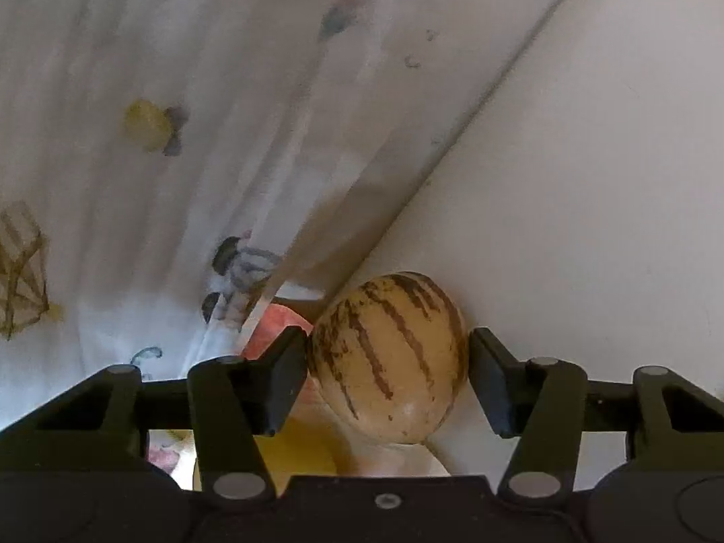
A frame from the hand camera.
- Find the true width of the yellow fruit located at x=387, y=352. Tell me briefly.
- Something like 4.3 cm.
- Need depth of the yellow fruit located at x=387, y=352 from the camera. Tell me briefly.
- About 12.4 cm from the camera.
